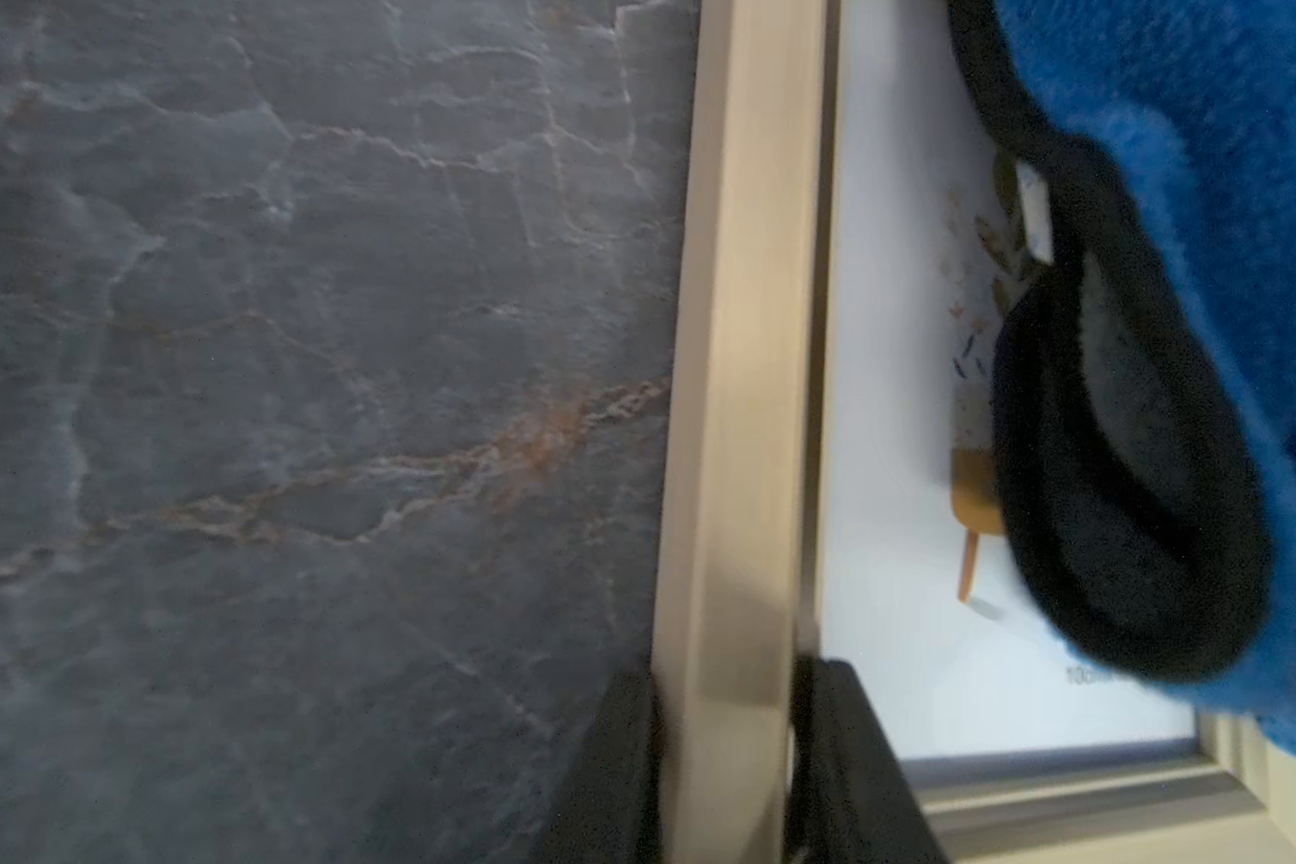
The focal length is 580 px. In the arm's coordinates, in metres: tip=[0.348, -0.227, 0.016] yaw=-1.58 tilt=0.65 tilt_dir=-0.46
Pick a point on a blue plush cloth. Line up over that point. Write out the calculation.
Blue plush cloth: at (1213, 39)
Going straight down, the gripper lands at: (710, 698)
Offset right in the image ≈ 0.060 m
Offset up in the image ≈ 0.092 m
Image right, in the arm's axes = (cos(yaw), sin(yaw)) = (cos(-1.58), sin(-1.58)) = (-0.009, -1.000)
Image up, in the arm's axes = (-sin(yaw), cos(yaw)) = (1.000, -0.009)
Move = offset right × image right + offset up × image up = 0.060 × (-0.009, -1.000) + 0.092 × (1.000, -0.009) = (0.091, -0.061) m
New position = tip + move = (0.348, -0.227) + (0.091, -0.061) = (0.439, -0.288) m
Distance to move = √(0.091² + (-0.061)²) = 0.110 m
Lined up before moving (within 0.02 m)? 0.110 ≥ 0.02, so no
